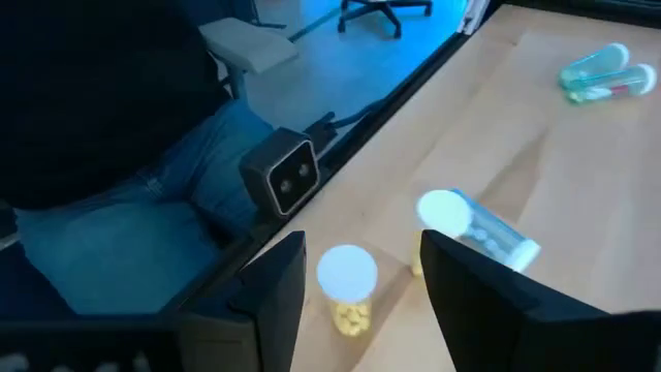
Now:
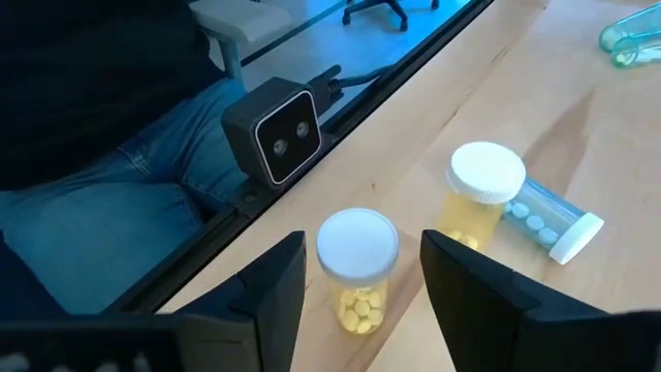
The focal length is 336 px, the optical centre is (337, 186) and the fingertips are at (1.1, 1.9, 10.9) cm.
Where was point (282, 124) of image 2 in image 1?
[288, 167]
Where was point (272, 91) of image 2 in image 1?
[280, 142]
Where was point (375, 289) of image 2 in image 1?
[363, 301]
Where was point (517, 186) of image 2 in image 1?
[465, 226]
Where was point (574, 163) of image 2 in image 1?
[528, 194]
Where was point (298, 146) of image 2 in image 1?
[300, 183]
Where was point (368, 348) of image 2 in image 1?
[358, 348]
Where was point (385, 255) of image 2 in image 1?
[371, 273]
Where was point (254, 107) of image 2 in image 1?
[266, 156]
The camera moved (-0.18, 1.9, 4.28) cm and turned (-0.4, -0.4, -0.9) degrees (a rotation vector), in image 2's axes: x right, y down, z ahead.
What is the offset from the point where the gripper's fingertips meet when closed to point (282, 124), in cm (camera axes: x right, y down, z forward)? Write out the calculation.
Match in image 1: (288, 167)
Lens distortion: small
With the camera's turn undone = (288, 167) rotated by (0.4, 0.4, 0.9) degrees = (291, 164)
Disparity in y = 164 - 124 = 40 px
Pixels from centre = 164 - 186 = -22 px
Depth = (focal length * move down - pixels from centre * move ahead) / disparity = (336 * 1.9 - (-22) * 4.28) / 40 = (638.4 - (-94.16)) / 40 = 732.56 / 40 = 18.3 cm
Right of the camera = (x - centre x) * depth / focal length = (282 - 337) * 18.3 / 336 = -3.0 cm
Down from the camera = (y - centre y) * depth / focal length = (124 - 186) * 18.3 / 336 = -3.4 cm
From the fingertips = (right, down, depth) - fingertips = (-3.0, -3.4, 18.3) - (1.1, 1.9, 10.9) = (-4.1, -5.3, 7.4) cm
Between the fingers? no
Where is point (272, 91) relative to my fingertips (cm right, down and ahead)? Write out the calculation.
Match in image 1: (280, 142)
Lens distortion: small
With the camera's turn undone = (280, 142) rotated by (0.4, 0.4, 0.9) degrees = (283, 139)
Disparity in y = 139 - 91 = 48 px
Pixels from centre = 139 - 186 = -47 px
Depth = (focal length * move down - pixels from centre * move ahead) / disparity = (336 * 1.9 - (-47) * 4.28) / 48 = (638.4 - (-201.16)) / 48 = 839.56 / 48 = 17.5 cm
Right of the camera = (x - centre x) * depth / focal length = (272 - 337) * 17.5 / 336 = -3.4 cm
Down from the camera = (y - centre y) * depth / focal length = (91 - 186) * 17.5 / 336 = -4.9 cm
From the fingertips = (right, down, depth) - fingertips = (-3.4, -4.9, 17.5) - (1.1, 1.9, 10.9) = (-4.5, -6.8, 6.6) cm
Between the fingers? no
